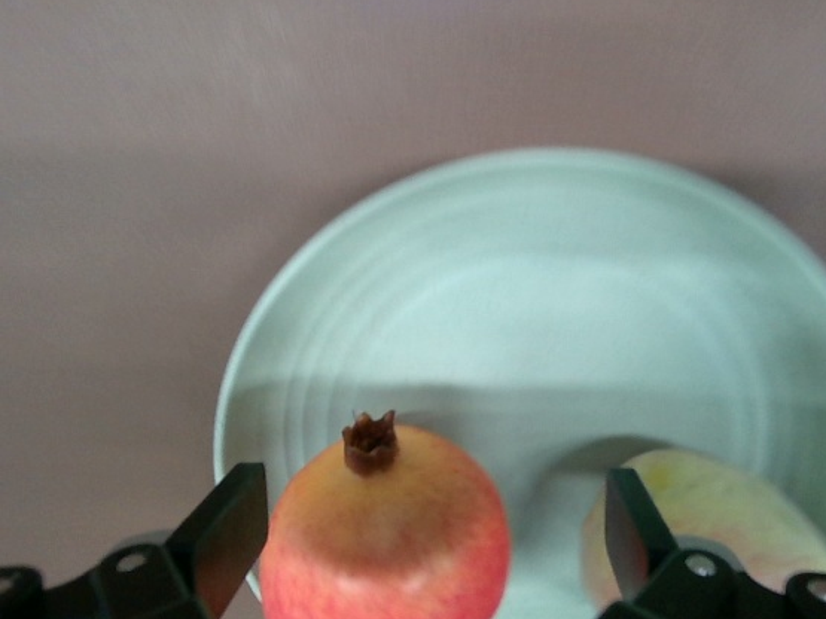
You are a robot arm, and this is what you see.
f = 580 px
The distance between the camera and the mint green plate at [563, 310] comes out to 21 centimeters.
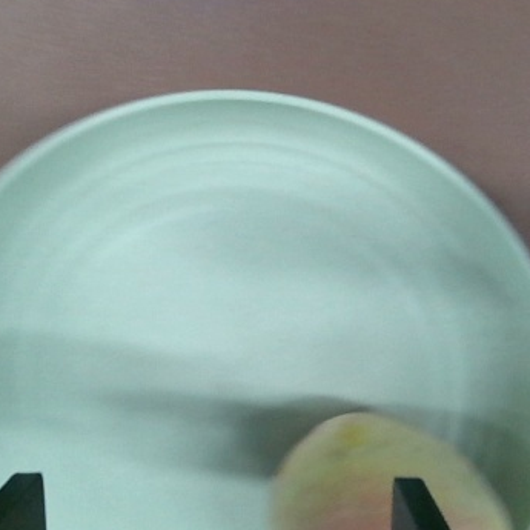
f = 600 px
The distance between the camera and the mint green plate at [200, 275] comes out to 22 centimeters.
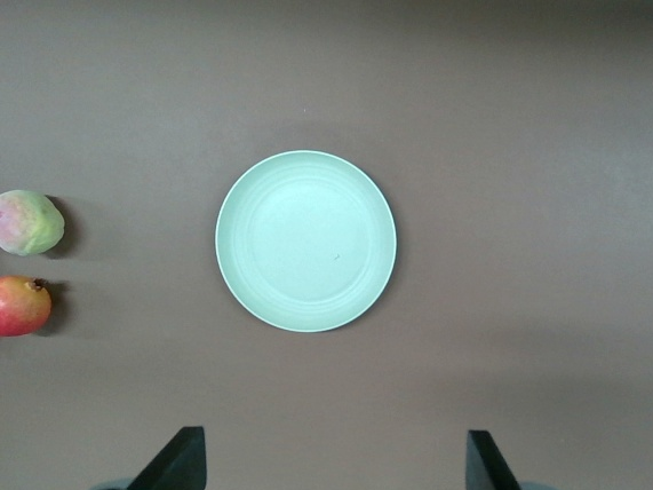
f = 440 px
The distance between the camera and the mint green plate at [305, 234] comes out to 57 centimeters.
